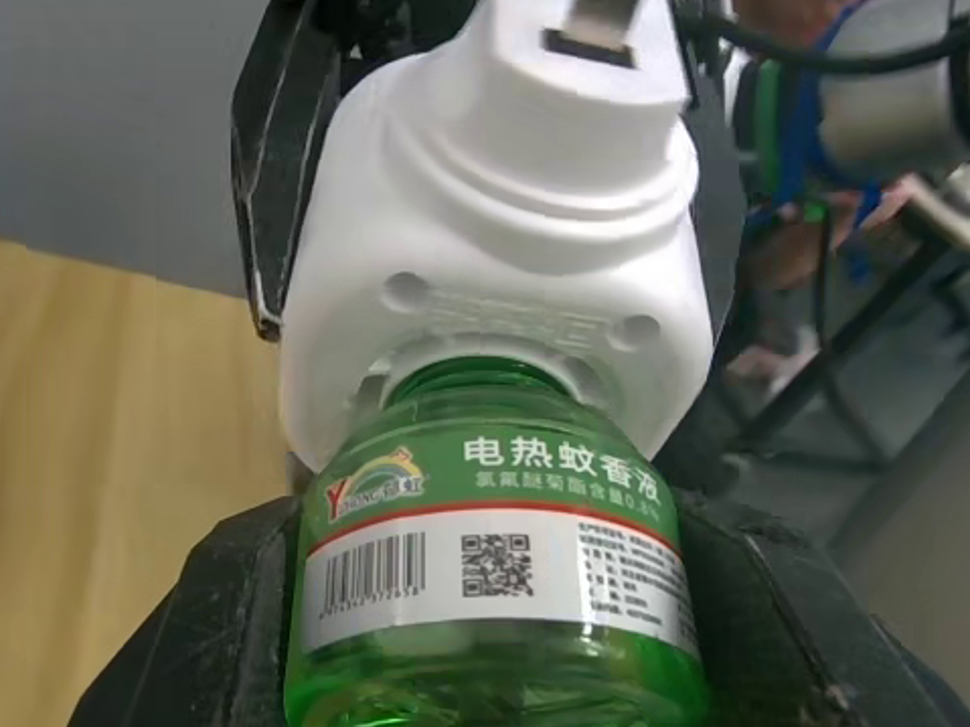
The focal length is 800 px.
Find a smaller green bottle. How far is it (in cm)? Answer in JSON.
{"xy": [493, 624], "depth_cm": 6.5}
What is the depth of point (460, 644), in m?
0.064
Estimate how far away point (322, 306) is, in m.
0.089
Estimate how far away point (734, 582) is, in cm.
7.3
